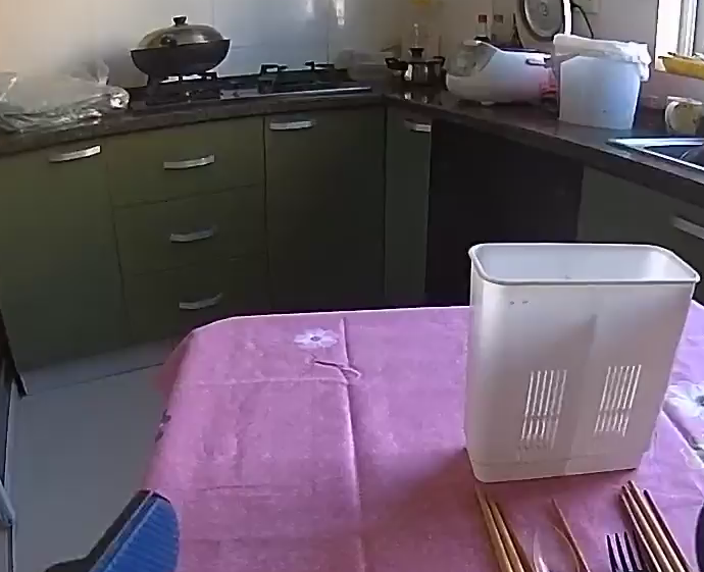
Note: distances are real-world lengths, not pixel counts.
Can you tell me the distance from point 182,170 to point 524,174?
968 mm

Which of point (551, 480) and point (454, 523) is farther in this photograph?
point (551, 480)

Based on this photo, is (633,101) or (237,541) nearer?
(237,541)

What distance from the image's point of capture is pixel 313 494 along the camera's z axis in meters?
0.42

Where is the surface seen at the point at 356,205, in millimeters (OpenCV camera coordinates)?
(13, -263, 2044)

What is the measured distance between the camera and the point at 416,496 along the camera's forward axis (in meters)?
0.41

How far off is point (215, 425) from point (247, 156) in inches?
56.55

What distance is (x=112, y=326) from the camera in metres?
1.85

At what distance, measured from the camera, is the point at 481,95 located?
1.63 m

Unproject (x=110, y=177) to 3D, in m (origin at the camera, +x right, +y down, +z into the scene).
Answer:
(-0.691, -0.310, 1.681)

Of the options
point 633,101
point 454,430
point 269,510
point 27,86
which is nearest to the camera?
point 269,510

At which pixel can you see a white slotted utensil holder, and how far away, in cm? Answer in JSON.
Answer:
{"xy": [580, 371], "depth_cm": 37.6}

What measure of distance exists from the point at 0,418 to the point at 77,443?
23.2 cm

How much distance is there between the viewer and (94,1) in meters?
1.92

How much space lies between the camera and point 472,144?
61.05 inches

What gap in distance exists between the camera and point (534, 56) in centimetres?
159.5

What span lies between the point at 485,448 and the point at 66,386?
1.77 metres

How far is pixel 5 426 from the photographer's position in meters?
1.53
